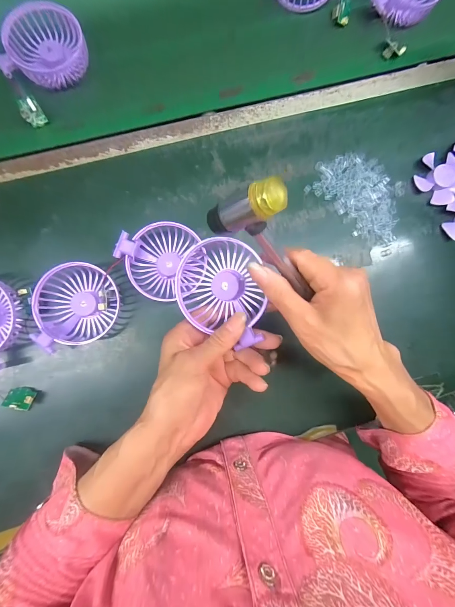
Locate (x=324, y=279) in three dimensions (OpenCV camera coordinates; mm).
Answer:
(72, -18, 195)

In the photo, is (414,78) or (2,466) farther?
(414,78)

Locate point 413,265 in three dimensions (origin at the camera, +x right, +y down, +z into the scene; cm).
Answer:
(24.9, -5.1, 35.4)

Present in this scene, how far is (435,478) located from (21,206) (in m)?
0.53

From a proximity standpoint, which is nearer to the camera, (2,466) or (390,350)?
(390,350)

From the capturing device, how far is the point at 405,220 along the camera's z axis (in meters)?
0.35

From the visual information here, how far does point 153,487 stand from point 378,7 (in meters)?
0.64

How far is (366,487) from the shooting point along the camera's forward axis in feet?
0.78

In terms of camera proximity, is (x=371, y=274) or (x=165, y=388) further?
(x=371, y=274)

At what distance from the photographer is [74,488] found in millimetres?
231

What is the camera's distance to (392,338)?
360mm

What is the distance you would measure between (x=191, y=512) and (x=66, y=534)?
0.332 feet

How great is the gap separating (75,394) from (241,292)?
23.9 centimetres

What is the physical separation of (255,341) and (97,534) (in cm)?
20.8

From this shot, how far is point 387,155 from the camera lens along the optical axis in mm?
359

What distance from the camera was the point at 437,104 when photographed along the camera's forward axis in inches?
14.55

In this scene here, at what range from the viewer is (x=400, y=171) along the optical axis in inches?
14.03

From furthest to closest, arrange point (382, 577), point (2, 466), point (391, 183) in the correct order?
point (391, 183) > point (2, 466) > point (382, 577)

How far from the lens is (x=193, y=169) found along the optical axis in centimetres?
33.6

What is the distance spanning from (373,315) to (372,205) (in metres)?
0.22

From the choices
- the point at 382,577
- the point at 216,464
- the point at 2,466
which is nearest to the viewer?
the point at 382,577

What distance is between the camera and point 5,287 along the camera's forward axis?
0.30 meters

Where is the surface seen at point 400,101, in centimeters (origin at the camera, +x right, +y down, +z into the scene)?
(24.1, -28.0, 36.8)
